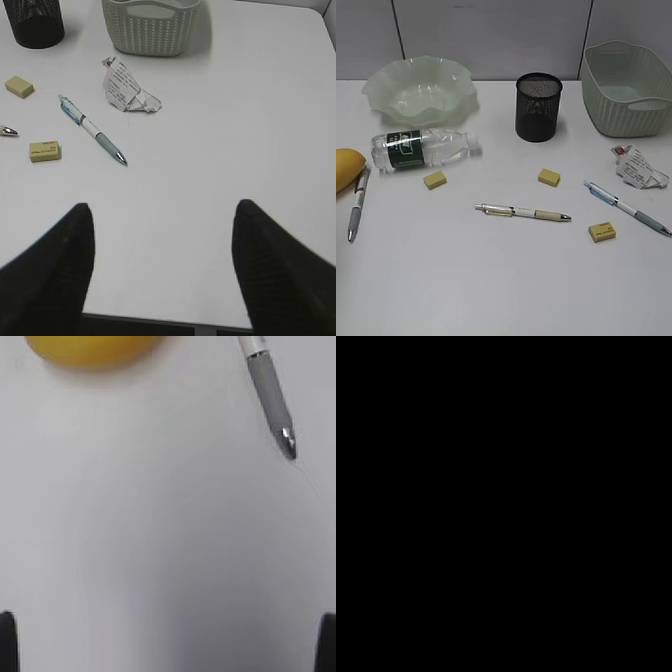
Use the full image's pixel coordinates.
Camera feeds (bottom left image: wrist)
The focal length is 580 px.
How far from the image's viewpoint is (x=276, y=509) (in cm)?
29.2

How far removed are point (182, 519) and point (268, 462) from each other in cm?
5.2

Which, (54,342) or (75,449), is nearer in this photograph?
(54,342)

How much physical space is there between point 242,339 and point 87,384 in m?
0.08

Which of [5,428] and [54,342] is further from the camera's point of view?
[5,428]

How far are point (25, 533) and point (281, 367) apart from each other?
6.03 inches

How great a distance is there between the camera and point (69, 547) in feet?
0.95

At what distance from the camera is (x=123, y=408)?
0.29 metres

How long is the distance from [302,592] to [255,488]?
5.7 centimetres

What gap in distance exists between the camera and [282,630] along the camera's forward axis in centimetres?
29.1

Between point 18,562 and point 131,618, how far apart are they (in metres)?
0.06

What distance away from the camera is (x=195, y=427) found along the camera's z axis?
0.29 m

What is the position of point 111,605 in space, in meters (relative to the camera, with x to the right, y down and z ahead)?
(-0.028, 0.051, 0.290)

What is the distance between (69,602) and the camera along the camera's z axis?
28.9 centimetres

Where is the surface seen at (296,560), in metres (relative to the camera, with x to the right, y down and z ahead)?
(0.064, 0.028, 0.292)

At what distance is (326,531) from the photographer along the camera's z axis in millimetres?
292

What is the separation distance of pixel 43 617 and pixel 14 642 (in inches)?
6.87

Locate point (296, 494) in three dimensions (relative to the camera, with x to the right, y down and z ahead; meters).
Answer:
(0.064, -0.005, 0.292)

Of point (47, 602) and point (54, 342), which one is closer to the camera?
point (54, 342)

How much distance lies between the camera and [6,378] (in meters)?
0.29

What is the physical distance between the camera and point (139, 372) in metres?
0.29
